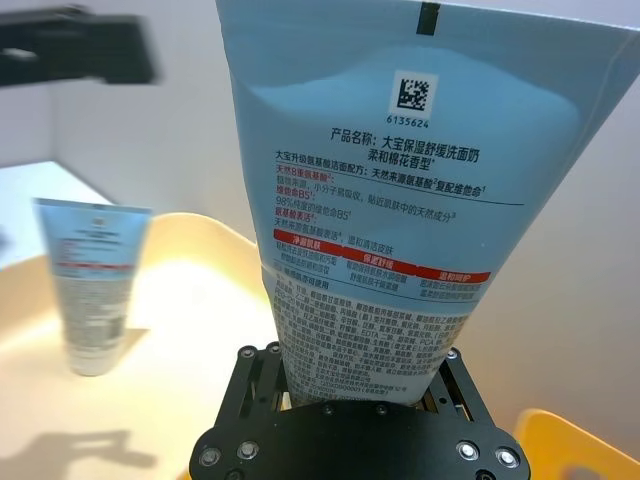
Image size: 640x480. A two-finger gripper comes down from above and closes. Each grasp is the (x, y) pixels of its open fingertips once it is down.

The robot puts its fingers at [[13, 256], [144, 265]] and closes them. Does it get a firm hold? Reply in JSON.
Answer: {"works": false, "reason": "misses"}

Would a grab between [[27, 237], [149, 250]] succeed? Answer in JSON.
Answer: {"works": true}

